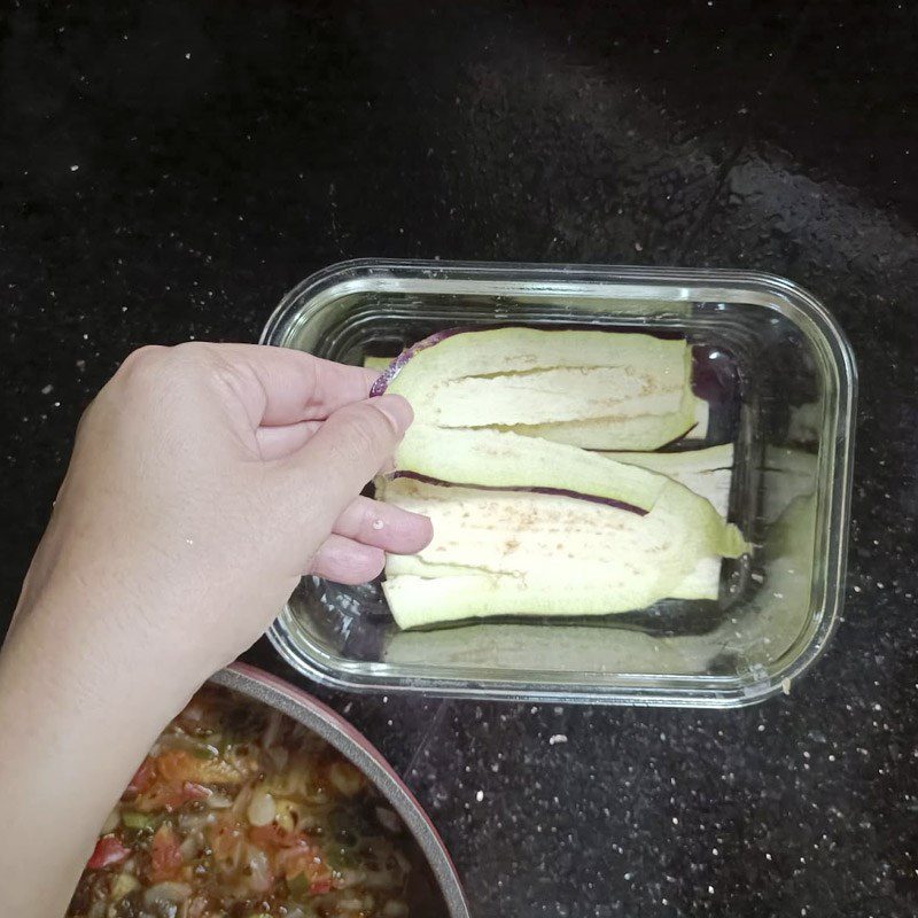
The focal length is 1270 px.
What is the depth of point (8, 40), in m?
0.504
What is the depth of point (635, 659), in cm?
47.1
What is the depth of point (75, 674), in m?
0.358
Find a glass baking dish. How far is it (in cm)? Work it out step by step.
Location: (771, 485)
Opposite edges: (308, 577), (849, 485)
Span in the image = sqrt((849 - 308)**2 + (577 - 485)**2) = 549 px
Actual span ~ 20.3 cm
Depth = focal length * actual span / span in the image = 1270 * 20.3 / 549 = 47.0 cm
